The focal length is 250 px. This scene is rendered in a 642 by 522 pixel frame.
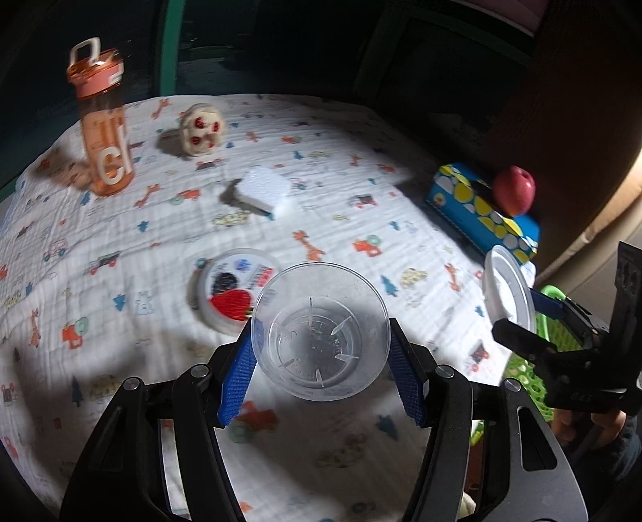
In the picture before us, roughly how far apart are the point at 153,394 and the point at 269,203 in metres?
0.259

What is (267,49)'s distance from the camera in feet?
1.408

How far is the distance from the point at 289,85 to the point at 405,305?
0.630 meters

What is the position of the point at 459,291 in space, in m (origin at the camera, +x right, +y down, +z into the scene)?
(0.193, 0.045, 0.312)

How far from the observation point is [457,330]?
0.269 meters

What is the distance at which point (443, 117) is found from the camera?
0.573m

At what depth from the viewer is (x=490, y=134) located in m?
0.391

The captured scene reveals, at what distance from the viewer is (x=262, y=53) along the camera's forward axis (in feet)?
1.415

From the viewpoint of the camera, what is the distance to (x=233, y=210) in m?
0.297

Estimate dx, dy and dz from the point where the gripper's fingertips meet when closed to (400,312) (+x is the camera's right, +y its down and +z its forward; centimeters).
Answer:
(8.8, 2.6, 13.8)

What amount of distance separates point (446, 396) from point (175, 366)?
0.680 feet

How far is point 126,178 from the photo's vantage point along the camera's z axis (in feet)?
0.859

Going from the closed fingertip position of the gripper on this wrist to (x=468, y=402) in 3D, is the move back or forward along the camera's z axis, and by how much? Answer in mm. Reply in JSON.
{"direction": "back", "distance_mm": 75}

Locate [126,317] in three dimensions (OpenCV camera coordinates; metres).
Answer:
(-0.191, 0.057, 0.180)

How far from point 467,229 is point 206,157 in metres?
0.464

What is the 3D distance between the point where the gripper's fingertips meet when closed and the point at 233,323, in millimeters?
105

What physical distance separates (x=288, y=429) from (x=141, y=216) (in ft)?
0.968

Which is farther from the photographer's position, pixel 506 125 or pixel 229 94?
pixel 229 94

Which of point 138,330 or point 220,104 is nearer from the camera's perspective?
point 138,330

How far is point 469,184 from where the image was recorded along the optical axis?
0.354 meters

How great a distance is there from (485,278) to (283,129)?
0.476 meters

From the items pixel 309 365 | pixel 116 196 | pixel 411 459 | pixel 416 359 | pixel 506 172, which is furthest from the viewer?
pixel 506 172

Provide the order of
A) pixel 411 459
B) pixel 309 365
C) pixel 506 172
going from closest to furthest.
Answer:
pixel 309 365, pixel 411 459, pixel 506 172

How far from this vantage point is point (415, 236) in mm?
359

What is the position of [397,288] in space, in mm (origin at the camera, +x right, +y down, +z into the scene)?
(90, 35, 289)

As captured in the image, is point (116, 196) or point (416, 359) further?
point (116, 196)

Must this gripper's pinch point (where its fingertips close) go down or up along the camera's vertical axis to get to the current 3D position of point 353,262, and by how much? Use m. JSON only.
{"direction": "up", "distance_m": 0.032}
